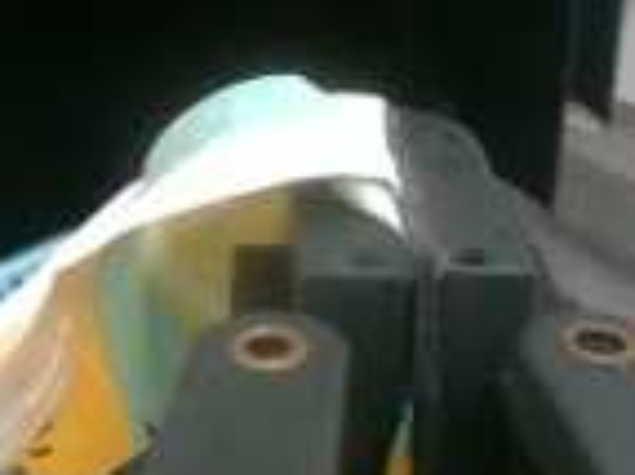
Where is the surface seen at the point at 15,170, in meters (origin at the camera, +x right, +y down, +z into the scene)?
(-0.434, -0.097, 1.374)

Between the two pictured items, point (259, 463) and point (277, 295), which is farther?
point (277, 295)

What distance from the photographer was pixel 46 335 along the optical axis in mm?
151

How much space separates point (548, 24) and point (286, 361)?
1364mm

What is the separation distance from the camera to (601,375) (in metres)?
0.070

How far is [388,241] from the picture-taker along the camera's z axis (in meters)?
0.086

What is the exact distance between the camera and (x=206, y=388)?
6.7cm

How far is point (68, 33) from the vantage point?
133.2cm

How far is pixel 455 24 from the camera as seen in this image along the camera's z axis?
151.1cm

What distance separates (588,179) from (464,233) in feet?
6.131

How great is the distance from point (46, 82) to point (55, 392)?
1.264 meters

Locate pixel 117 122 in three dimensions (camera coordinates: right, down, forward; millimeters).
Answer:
(-304, -177, 1453)

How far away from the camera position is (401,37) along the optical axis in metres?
1.492

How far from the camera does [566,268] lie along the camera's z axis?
1.684 metres

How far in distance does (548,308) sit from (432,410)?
0.042 feet

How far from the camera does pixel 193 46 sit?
1.471 metres

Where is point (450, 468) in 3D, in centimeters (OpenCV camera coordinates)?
(1.1, 1.9, 8.3)
